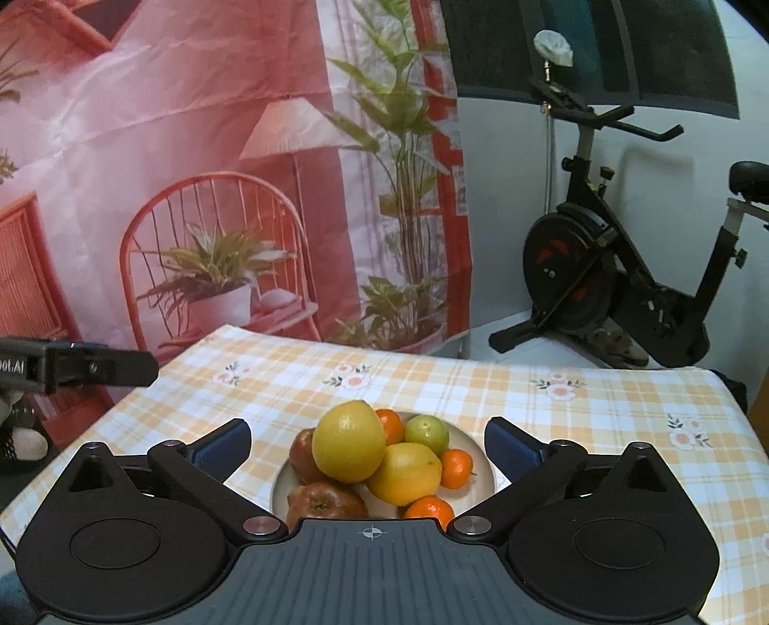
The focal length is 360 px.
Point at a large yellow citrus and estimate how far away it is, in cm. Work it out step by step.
Pixel: (348, 439)
Edge pixels: (315, 462), (382, 425)
Size in the image = sqrt((382 - 315)^2 + (462 - 425)^2) = 77 px
Real size ≈ 5.7 cm
Depth = focal length * real size / size in the image = 360 * 5.7 / 77 = 26.6 cm
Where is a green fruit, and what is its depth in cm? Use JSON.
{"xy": [428, 431], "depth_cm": 30.9}
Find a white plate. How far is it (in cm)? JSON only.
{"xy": [481, 484], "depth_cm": 28.2}
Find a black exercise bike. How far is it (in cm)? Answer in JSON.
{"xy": [577, 285], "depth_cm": 113.4}
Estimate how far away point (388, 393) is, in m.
0.445
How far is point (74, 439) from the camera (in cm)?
58.2
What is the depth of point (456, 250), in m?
0.990
